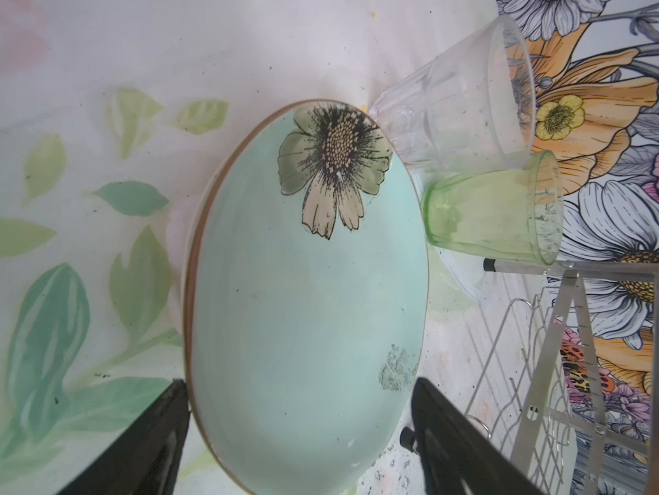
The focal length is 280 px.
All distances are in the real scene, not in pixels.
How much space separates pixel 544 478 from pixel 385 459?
1.754ft

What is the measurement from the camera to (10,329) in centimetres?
9.5

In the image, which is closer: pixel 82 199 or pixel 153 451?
pixel 153 451

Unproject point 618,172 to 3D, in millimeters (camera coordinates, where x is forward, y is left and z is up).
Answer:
(453, -422, 105)

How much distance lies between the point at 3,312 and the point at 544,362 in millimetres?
369

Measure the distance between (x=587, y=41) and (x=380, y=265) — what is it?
17.33 inches

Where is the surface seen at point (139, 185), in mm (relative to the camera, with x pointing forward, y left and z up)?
(122, 90, 27)

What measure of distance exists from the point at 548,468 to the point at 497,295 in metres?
0.424

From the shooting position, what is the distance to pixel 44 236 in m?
0.100

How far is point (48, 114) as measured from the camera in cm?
9.9

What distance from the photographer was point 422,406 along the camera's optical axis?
9.4 centimetres

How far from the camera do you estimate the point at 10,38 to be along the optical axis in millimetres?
91

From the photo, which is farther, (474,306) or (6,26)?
(474,306)

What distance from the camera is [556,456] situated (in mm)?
639

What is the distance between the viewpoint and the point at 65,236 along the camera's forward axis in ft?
0.343

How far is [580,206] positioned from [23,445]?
684 millimetres

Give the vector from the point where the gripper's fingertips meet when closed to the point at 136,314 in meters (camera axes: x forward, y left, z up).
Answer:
(0.028, 0.081, 0.018)

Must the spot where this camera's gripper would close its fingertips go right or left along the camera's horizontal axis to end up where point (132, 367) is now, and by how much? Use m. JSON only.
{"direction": "left", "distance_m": 0.082}

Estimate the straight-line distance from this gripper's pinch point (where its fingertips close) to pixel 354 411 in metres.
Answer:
0.107

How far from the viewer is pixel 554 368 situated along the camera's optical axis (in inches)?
10.94

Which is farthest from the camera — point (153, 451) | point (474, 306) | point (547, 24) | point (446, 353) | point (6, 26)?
point (547, 24)

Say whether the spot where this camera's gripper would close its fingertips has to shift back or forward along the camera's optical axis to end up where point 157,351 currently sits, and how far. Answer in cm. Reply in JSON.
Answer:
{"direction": "forward", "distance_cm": 3.5}

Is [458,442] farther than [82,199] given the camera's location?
No

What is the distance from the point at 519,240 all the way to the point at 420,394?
169mm

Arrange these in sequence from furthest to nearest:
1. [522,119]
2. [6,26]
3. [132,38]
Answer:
[522,119] > [132,38] > [6,26]

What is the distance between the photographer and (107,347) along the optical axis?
0.381 ft

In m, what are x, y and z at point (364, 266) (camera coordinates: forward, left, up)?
(0.199, -0.023, -0.012)
